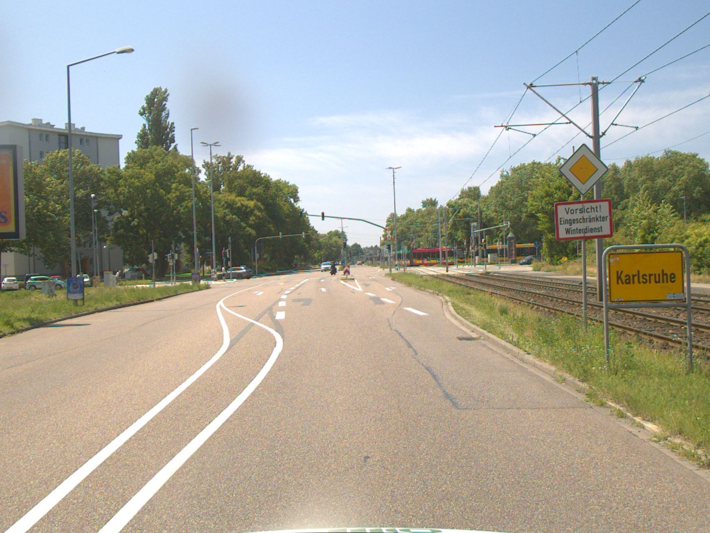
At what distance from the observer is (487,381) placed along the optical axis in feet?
30.3

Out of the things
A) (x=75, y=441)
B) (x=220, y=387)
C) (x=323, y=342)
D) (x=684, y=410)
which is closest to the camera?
(x=75, y=441)

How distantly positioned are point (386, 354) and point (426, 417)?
494 cm

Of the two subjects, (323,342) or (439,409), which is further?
(323,342)

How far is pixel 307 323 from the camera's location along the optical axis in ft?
60.9

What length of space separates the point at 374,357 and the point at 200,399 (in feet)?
13.5

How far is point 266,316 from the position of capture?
2116 centimetres

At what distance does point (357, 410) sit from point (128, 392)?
3058 mm

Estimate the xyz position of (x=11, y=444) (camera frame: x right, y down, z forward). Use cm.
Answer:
(-296, 146, 614)

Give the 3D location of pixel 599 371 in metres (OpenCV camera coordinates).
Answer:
(3.04, 1.25, 8.96)

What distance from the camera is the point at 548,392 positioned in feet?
27.6

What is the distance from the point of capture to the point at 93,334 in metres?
18.1

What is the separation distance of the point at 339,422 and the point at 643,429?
110 inches

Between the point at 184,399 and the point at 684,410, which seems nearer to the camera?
the point at 684,410

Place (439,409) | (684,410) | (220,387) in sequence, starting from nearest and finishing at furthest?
1. (684,410)
2. (439,409)
3. (220,387)

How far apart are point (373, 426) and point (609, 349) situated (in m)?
4.44

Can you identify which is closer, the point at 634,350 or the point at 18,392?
the point at 18,392

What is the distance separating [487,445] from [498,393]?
2.48 metres

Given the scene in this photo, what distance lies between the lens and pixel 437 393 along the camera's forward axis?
333 inches

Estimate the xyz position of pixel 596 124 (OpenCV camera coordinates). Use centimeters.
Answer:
(832, -465, 2475)

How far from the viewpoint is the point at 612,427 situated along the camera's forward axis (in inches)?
262

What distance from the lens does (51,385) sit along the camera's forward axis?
9.68 meters

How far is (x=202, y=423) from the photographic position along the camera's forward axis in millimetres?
6901
